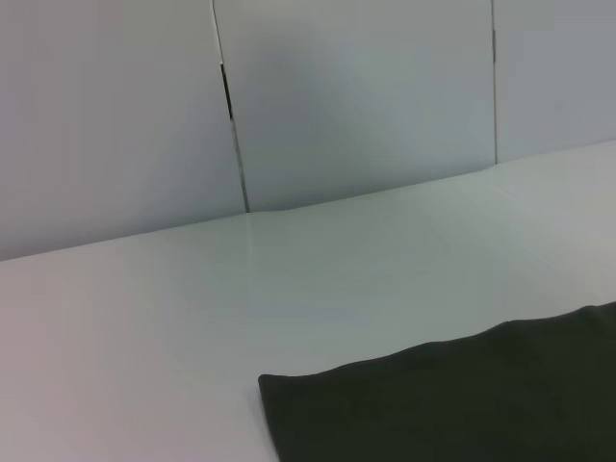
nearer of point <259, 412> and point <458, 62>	point <259, 412>
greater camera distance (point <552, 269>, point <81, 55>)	point <81, 55>
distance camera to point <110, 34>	718 mm
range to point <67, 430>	418 mm
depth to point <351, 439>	366 mm
